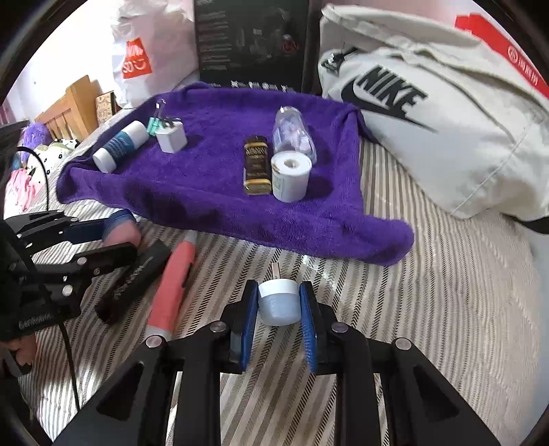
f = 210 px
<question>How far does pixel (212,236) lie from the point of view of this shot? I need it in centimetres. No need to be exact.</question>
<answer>15 centimetres.</answer>
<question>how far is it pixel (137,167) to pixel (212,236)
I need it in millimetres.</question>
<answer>145 millimetres.</answer>
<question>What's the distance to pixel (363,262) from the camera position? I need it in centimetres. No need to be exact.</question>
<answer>14 centimetres.</answer>
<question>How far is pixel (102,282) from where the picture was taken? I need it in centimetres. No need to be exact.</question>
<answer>13 centimetres.</answer>
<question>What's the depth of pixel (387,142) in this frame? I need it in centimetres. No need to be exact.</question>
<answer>21 centimetres.</answer>
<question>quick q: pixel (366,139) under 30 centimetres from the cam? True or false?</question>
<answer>True.</answer>
